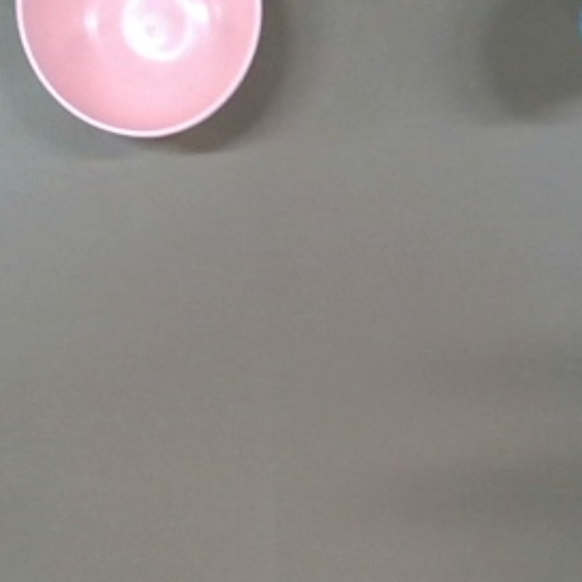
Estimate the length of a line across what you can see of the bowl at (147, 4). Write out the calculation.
Real size ≈ 13.5 cm
Edges: (18, 4), (259, 4)
Size in the image = 259 - 18 = 241 px
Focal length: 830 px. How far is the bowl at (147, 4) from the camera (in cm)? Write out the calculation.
Depth = focal length × real size / size in the image = 830 × 13.5 / 241 = 46.5 cm
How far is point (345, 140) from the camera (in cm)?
51.3
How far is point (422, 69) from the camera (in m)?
0.502
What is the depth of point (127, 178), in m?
0.525
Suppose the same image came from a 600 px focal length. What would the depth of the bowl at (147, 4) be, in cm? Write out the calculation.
Depth = focal length × real size / size in the image = 600 × 13.5 / 241 = 33.6 cm
